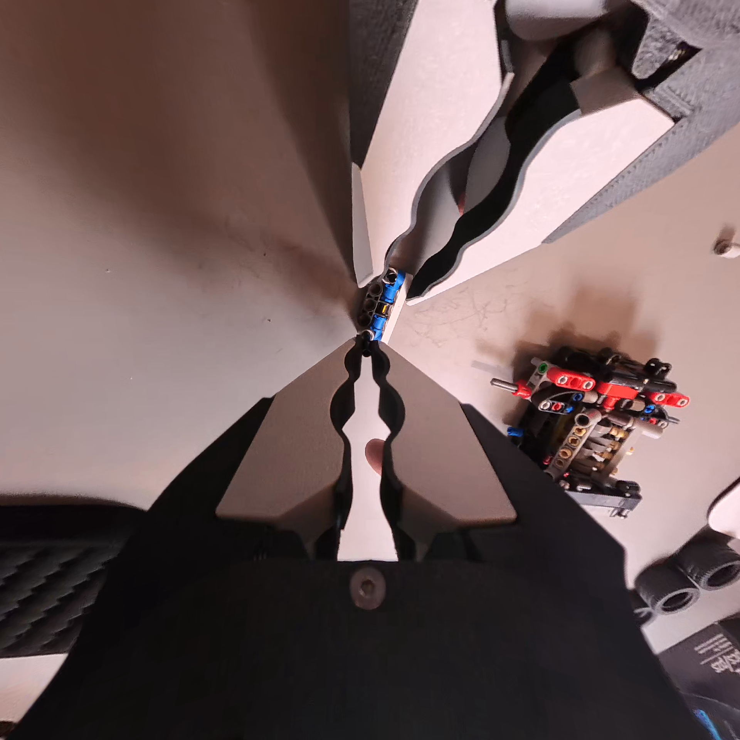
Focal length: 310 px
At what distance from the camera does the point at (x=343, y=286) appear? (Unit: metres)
0.155 m.
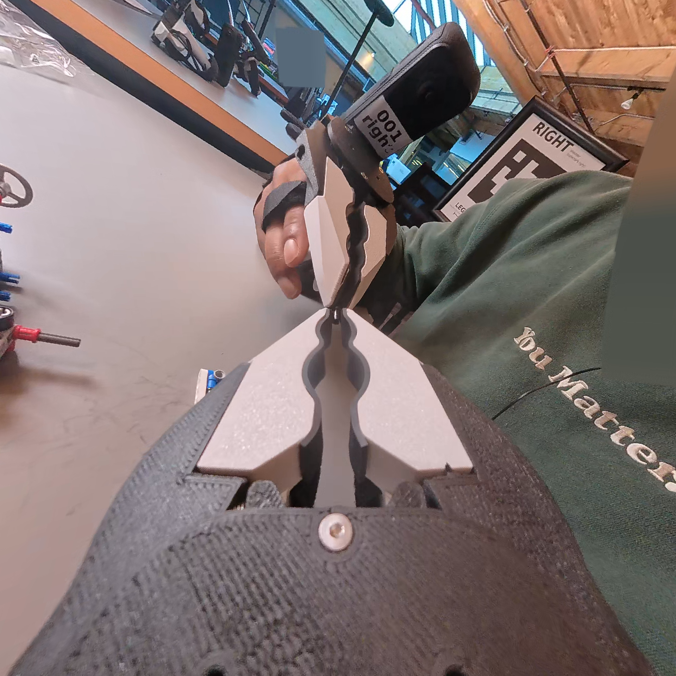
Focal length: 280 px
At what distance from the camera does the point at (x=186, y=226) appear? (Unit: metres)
0.309 m.
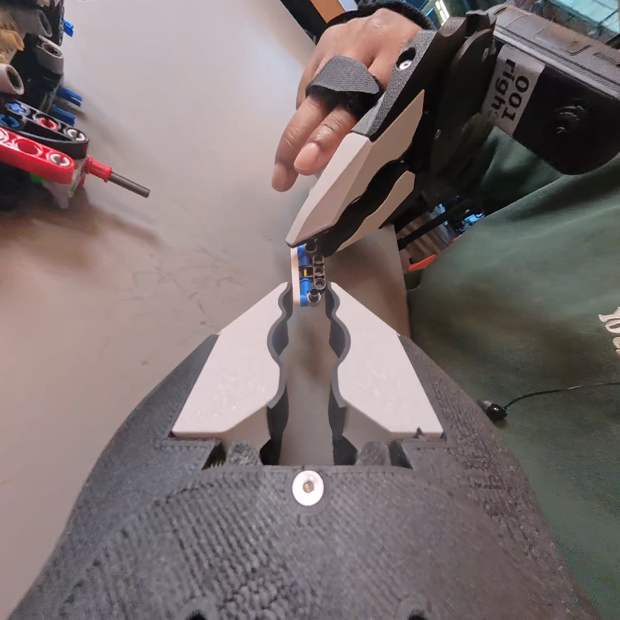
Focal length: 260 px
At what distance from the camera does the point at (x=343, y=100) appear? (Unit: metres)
0.140 m.
